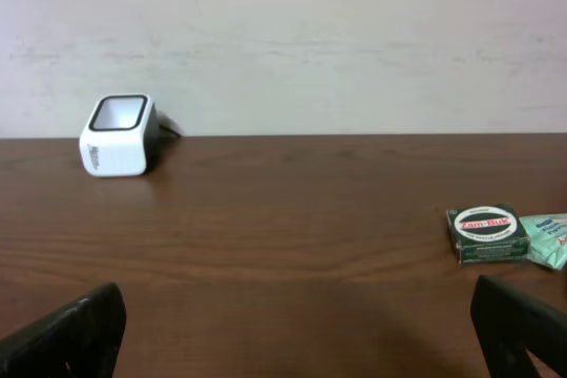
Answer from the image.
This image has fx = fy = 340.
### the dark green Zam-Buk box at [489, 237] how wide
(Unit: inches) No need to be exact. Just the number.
3

